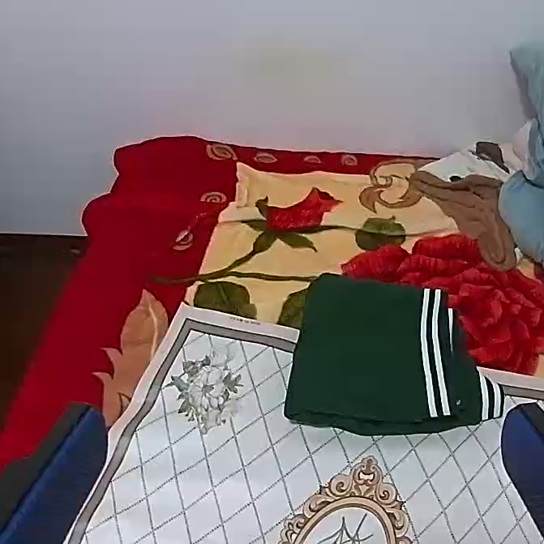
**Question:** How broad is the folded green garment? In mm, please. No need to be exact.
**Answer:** 339

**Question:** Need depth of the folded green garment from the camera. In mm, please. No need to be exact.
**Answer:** 849

